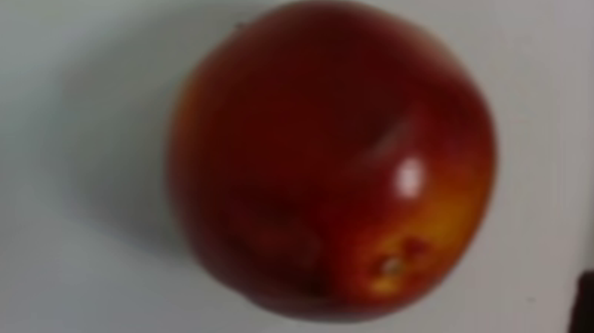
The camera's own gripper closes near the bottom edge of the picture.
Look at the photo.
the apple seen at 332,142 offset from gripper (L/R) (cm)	right 3
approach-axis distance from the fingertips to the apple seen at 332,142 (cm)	4
